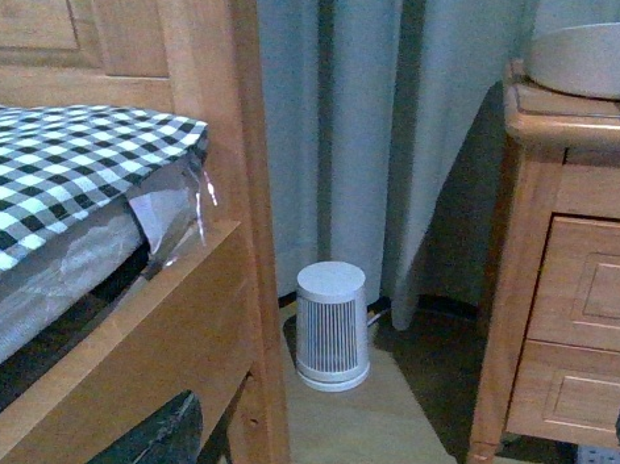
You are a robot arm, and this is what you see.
width of the small white ribbed canister? Report lengths in m.
~0.115 metres
Can u tell how long the small white ribbed canister is
Report lengths in m.
~0.217 metres
